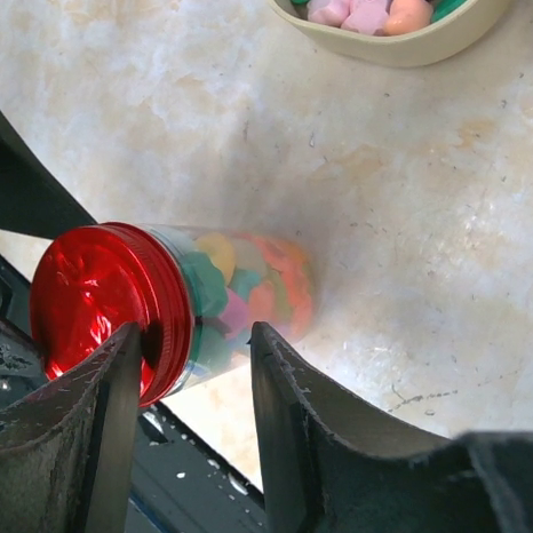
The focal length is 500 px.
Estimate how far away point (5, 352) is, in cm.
16.3
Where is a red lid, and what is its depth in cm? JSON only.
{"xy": [108, 283], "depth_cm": 15.6}
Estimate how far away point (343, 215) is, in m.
0.240
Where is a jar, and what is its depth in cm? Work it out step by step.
Pixel: (195, 283)
Edges: (166, 395), (176, 228)
Apparent size = √((176 − 166)² + (395 − 228)²) = 167 px
True size ≈ 5.8 cm
Distance = focal length × true size / apparent size = 500 × 5.8 / 167 = 17.4 cm
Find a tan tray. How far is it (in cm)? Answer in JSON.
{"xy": [427, 46], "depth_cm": 18.8}
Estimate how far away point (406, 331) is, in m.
0.225
